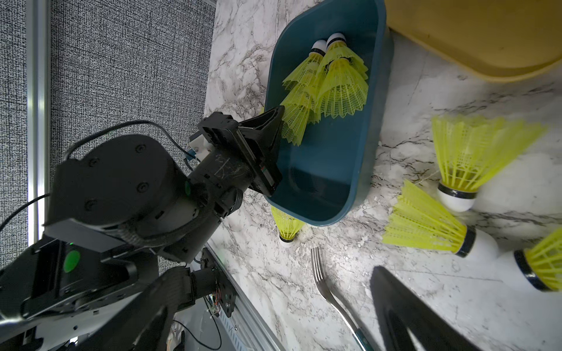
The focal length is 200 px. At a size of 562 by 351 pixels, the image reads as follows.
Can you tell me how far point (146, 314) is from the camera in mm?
73

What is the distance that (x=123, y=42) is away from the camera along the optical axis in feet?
1.855

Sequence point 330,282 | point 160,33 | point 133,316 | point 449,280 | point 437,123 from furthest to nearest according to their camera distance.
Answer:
point 160,33 > point 330,282 > point 449,280 > point 437,123 > point 133,316

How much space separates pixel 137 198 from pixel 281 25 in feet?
1.331

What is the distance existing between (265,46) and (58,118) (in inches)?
22.54

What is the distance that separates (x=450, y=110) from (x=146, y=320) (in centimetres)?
27.3

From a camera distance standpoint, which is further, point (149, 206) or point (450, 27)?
point (450, 27)

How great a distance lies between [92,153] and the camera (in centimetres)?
12.9

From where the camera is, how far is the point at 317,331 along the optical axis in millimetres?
298

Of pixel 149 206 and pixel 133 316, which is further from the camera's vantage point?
pixel 149 206

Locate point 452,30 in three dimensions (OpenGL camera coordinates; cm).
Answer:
(17.4, 12.7, -19.1)

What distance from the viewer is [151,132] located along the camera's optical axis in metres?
0.661

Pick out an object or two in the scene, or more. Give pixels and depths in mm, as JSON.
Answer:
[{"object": "neon yellow shuttlecock", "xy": [296, 120], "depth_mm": 267}]

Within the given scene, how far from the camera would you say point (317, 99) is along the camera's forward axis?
0.839 feet

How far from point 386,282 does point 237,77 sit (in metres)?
0.531

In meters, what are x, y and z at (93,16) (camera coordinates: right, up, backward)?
(-0.476, 0.379, -0.516)

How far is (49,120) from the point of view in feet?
1.659

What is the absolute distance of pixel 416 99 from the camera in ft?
0.702
